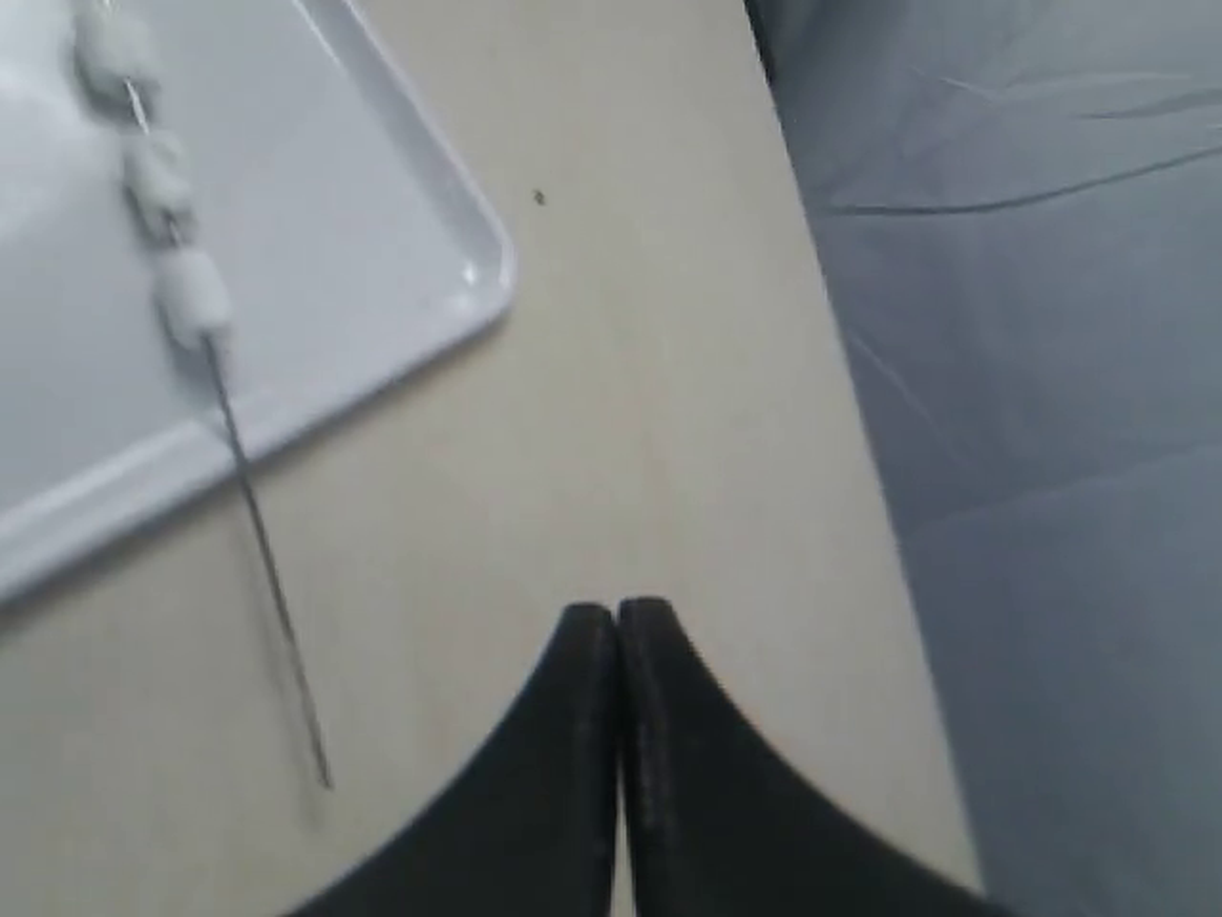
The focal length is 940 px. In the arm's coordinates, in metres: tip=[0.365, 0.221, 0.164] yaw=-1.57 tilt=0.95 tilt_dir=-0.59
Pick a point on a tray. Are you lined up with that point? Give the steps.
Tray: at (358, 243)
Going straight down, the gripper lands at: (174, 745)
Offset right in the image ≈ 0.033 m
Offset up in the image ≈ 0.171 m
Image right, in the arm's axes = (cos(yaw), sin(yaw)) = (cos(-1.57), sin(-1.57)) = (0.001, -1.000)
Image up, in the arm's axes = (-sin(yaw), cos(yaw)) = (1.000, 0.001)
Move = offset right * image right + offset up * image up = 0.033 * (0.001, -1.000) + 0.171 * (1.000, 0.001) = (0.171, -0.033) m
New position = tip + move = (0.365, 0.221) + (0.171, -0.033) = (0.536, 0.188) m
Distance to move = sqrt(0.171^2 + (-0.033)^2) = 0.174 m
Lined up (within 0.02 m)? 0.174 >= 0.02, so no
